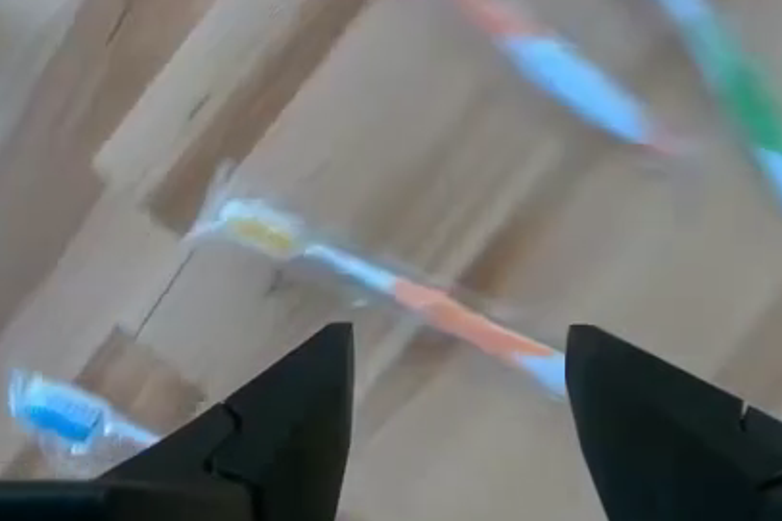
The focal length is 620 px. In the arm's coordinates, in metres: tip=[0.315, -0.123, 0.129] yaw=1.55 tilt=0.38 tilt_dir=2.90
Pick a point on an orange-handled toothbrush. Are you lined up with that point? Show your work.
Orange-handled toothbrush: pixel (415, 297)
Spot straight below the gripper: (400, 302)
Gap right in the image ≈ 0.006 m
Gap up in the image ≈ 0.002 m
Image right, in the arm's axes = (cos(yaw), sin(yaw)) = (cos(1.55), sin(1.55)) = (0.021, 1.000)
Image up, in the arm's axes = (-sin(yaw), cos(yaw)) = (-1.000, 0.021)
Move = gap right · image right + gap up · image up = 0.006 · (0.021, 1.000) + 0.002 · (-1.000, 0.021) = (-0.002, 0.006) m
Goal = tip + move = (0.315, -0.123) + (-0.002, 0.006) = (0.313, -0.117) m
Distance to move = √((-0.002)² + 0.006²) = 0.006 m
Lined up (within 0.02 m)? 0.006 < 0.02, so yes
